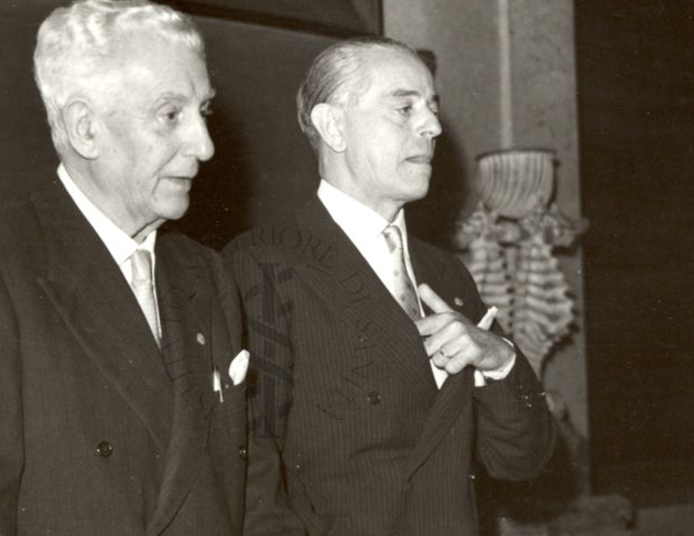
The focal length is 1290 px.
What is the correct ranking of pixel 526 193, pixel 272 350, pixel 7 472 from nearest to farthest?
pixel 7 472, pixel 272 350, pixel 526 193

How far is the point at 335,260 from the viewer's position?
230 cm

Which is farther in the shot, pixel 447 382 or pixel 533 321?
pixel 533 321

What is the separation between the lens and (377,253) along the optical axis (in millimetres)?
2358

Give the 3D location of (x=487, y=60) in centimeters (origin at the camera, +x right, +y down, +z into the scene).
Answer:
(49, -73, 461)

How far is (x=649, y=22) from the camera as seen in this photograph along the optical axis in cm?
509

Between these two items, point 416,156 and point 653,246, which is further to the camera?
point 653,246

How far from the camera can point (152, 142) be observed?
6.25 ft

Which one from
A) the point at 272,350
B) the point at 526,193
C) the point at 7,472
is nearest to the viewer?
the point at 7,472

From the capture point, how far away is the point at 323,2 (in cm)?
408

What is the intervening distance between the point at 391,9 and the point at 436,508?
242 centimetres

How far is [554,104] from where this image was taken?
476cm

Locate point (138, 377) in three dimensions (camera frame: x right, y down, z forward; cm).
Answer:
(-30, 16, 181)

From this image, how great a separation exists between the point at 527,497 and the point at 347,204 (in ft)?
8.02

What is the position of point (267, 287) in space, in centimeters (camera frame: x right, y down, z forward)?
(-14, 3, 227)

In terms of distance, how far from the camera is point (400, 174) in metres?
2.33

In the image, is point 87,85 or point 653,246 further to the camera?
point 653,246

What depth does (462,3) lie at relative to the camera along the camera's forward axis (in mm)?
4545

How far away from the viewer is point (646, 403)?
16.6 ft

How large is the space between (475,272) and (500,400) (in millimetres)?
2068

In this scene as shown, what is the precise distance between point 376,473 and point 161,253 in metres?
0.54

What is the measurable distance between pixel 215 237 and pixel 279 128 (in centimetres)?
46

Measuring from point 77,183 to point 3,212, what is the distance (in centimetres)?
14
